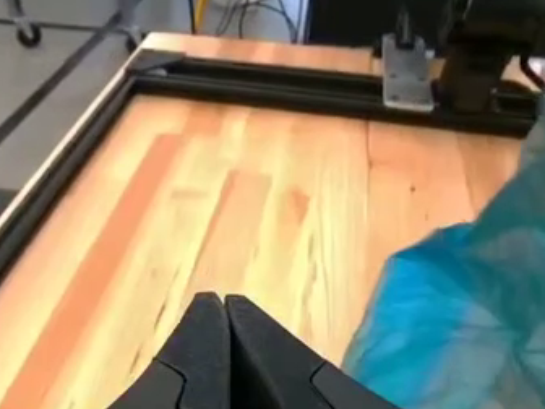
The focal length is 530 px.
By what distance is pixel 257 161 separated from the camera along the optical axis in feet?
1.781

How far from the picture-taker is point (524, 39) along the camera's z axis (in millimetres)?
528

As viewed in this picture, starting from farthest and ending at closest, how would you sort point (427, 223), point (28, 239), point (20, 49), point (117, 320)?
1. point (20, 49)
2. point (427, 223)
3. point (28, 239)
4. point (117, 320)

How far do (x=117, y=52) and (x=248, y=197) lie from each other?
248.1 centimetres

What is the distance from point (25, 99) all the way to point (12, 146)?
1.297 ft

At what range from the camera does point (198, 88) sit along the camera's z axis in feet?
2.057

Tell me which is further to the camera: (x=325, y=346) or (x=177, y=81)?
(x=177, y=81)

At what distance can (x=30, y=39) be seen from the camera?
105.66 inches

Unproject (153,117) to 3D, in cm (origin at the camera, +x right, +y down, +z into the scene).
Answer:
(-13.8, -10.0, 59.8)

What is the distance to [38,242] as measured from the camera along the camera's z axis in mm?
423

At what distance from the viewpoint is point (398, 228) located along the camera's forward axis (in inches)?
18.74

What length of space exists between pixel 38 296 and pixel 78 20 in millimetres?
2862

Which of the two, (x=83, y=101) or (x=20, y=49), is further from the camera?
(x=20, y=49)

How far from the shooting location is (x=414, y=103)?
0.610m

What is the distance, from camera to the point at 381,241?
46.1 cm

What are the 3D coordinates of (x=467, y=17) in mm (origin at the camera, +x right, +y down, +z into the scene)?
(174, -169, 519)

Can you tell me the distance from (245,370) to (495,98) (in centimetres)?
59.6

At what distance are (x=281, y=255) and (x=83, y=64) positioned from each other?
8.104ft

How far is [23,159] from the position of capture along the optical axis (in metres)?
1.908

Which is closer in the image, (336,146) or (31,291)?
(31,291)

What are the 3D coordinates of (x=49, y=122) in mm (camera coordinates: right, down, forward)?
(-945, -352, 2130)

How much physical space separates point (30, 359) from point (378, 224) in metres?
0.306

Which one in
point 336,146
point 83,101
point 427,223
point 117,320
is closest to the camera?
point 117,320
